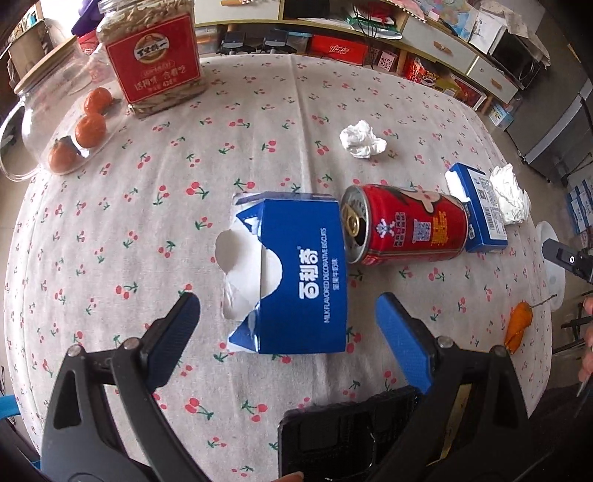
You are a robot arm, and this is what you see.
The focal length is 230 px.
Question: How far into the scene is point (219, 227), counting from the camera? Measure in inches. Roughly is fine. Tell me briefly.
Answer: Relative to the camera, point (219, 227) sits at a depth of 6 inches.

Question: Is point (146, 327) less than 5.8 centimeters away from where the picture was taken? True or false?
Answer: False.

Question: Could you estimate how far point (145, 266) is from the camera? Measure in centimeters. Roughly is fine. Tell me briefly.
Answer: From where the picture was taken, point (145, 266) is about 13 centimeters away.

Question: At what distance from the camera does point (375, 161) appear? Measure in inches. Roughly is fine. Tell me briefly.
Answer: Measured from the camera, point (375, 161) is 8 inches away.

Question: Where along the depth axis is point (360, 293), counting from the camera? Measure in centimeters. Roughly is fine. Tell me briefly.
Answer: The estimated depth of point (360, 293) from the camera is 14 centimeters.

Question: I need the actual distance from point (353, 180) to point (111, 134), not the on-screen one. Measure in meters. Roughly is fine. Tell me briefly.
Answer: Measured in 3D, the distance from point (353, 180) to point (111, 134) is 0.25 meters.

